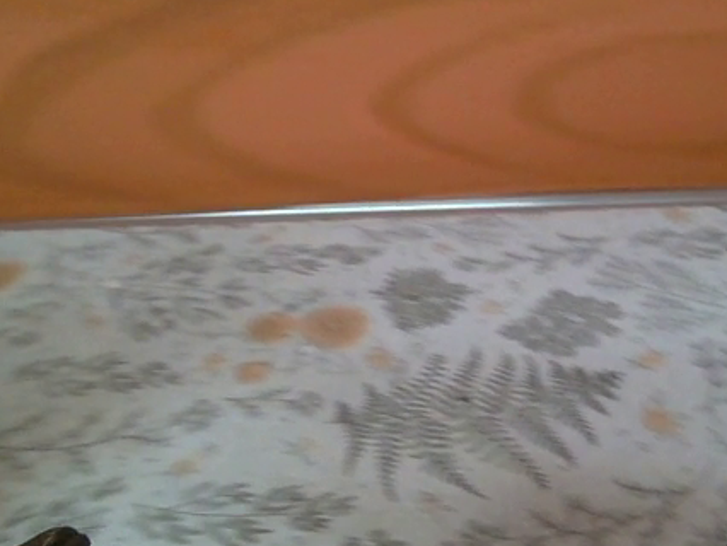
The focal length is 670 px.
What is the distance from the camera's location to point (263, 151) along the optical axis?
53.6 cm

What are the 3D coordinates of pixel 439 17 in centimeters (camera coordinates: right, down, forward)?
(5.2, -17.3, 46.6)

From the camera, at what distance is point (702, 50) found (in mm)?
458

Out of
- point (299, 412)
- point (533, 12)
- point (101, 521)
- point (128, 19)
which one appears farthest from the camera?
point (128, 19)

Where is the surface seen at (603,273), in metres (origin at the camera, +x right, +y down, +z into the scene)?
(0.154, 0.001, 0.422)

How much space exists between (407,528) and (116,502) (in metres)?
0.143

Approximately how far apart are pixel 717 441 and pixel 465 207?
0.891 ft

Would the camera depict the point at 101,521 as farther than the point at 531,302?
No

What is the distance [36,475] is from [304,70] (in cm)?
32.0

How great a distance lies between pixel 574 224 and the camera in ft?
1.538

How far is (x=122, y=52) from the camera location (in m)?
0.502

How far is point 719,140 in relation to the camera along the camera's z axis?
494 millimetres

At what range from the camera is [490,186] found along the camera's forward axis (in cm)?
53.6

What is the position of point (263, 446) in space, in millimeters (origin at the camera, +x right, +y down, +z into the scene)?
(-51, 90, 340)

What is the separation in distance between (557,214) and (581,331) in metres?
0.126

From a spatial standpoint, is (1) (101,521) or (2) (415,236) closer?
(1) (101,521)

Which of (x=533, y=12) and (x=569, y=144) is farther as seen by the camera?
(x=569, y=144)

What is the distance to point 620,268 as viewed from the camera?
42.4cm

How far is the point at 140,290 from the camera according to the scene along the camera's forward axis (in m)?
0.458

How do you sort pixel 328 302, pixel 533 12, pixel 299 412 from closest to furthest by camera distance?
pixel 299 412 < pixel 328 302 < pixel 533 12

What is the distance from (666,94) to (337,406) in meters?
0.331

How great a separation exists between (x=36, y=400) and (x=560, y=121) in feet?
1.312

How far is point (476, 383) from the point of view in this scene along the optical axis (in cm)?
35.9
